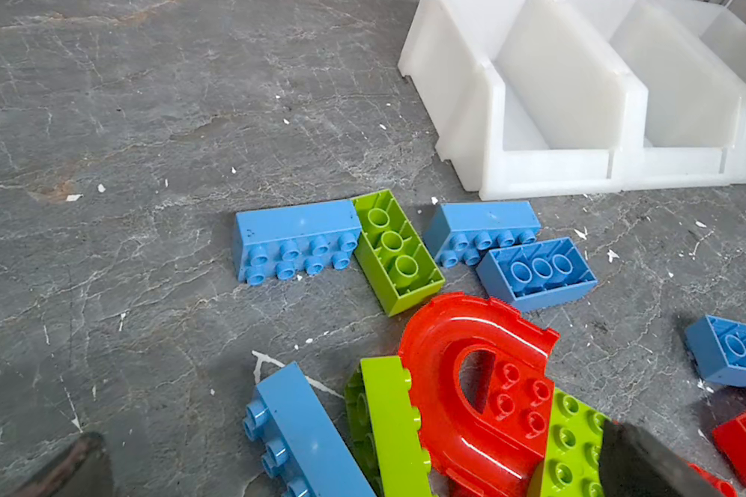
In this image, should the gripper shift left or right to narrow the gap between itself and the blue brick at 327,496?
Left
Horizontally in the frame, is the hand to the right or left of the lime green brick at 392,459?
Left
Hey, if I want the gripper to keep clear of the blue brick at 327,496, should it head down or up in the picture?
Up
